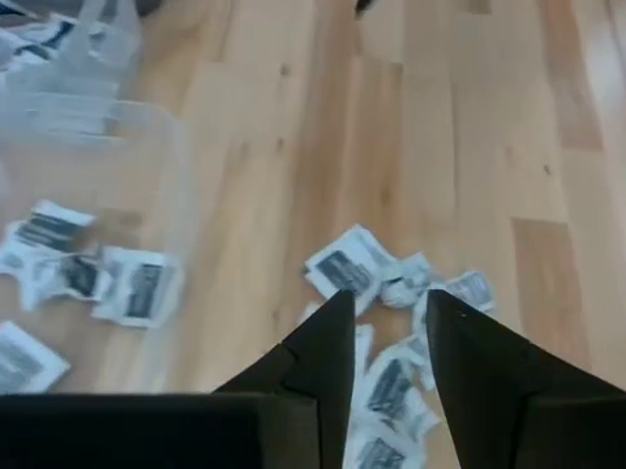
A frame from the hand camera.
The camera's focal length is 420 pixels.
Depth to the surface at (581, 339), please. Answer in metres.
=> 0.271
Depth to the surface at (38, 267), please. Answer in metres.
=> 0.275
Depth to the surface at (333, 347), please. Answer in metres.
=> 0.073
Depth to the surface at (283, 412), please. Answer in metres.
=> 0.040
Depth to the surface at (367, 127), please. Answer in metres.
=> 0.342
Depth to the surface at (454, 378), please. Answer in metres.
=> 0.083
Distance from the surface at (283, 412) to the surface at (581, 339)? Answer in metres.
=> 0.301
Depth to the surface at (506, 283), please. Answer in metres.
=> 0.287
